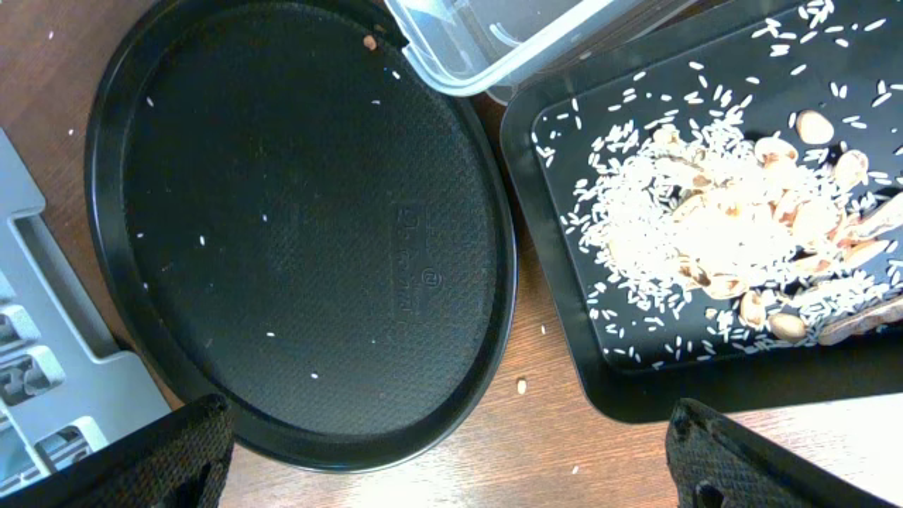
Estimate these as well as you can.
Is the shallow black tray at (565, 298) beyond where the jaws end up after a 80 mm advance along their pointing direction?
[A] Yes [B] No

[A] Yes

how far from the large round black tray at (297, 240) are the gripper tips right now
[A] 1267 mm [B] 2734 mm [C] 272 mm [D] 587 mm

[C] 272 mm

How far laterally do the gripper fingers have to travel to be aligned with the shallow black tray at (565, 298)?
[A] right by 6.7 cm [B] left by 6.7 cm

[A] right by 6.7 cm

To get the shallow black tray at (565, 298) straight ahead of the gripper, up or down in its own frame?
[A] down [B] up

[A] down

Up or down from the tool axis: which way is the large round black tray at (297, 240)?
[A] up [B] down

[B] down

